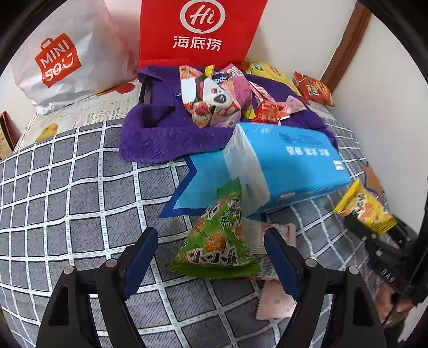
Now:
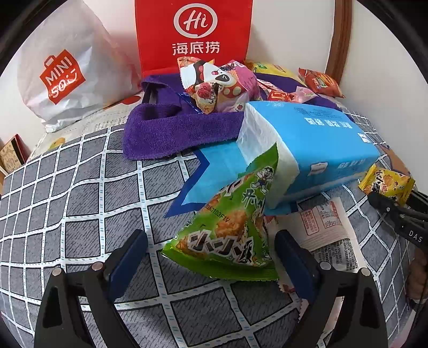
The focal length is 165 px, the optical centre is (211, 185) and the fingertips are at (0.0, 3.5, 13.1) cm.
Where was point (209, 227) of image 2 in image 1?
[200, 245]
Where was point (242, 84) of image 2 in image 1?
[237, 100]
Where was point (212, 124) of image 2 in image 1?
[203, 137]
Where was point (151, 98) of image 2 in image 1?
[146, 91]
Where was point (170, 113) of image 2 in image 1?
[164, 113]
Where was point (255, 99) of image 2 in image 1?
[245, 116]
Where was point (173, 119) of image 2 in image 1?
[169, 131]
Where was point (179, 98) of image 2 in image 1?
[174, 98]
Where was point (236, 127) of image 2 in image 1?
[224, 140]
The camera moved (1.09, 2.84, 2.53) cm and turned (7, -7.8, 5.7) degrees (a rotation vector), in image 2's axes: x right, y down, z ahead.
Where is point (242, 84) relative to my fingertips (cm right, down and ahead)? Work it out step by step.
Same point in image 1: (237, 100)
Lens distortion: too large to triangulate
Depth ≈ 17.7 cm
Right of the camera ≈ 4.0 cm
Down from the camera ≈ -12.8 cm
From the fingertips = (right, down, depth) - fingertips = (4.0, -12.8, 17.7) - (0.0, 3.5, 13.1) = (4.0, -16.3, 4.6) cm
Would the fingertips close on that exact spot? no
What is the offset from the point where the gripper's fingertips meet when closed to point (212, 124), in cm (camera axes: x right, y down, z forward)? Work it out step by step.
Same point in image 1: (203, 137)
Lens distortion: small
With the camera's turn undone = (203, 137) rotated by (-7, 7.8, -5.7) degrees = (222, 158)
Shift in y = 158 - 124 = 34 px
Pixels from centre = 158 - 185 = -27 px
Depth = (focal length · move down - pixels from centre · move ahead) / shift = (165 · 2.84 - (-27) · 2.53) / 34 = (468.6 - (-68.31)) / 34 = 536.91 / 34 = 15.8 cm
Right of the camera ≈ 0.1 cm
Down from the camera ≈ -6.2 cm
From the fingertips = (right, down, depth) - fingertips = (0.1, -6.2, 15.8) - (0.0, 3.5, 13.1) = (0.1, -9.7, 2.7) cm
Would the fingertips close on that exact spot? no
